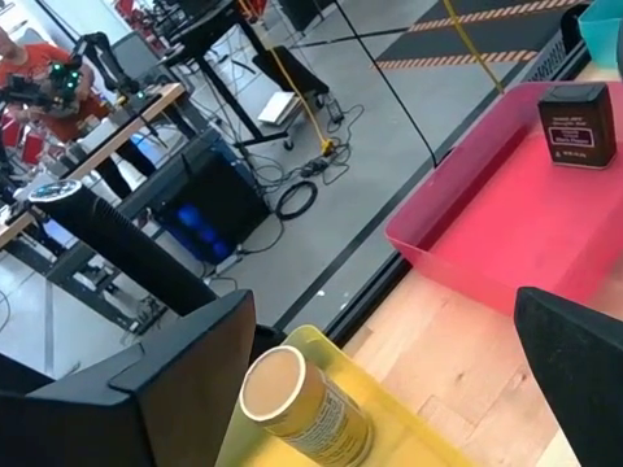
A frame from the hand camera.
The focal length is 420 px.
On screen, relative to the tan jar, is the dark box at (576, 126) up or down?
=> Up
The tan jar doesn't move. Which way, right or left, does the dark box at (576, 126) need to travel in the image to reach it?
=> Left
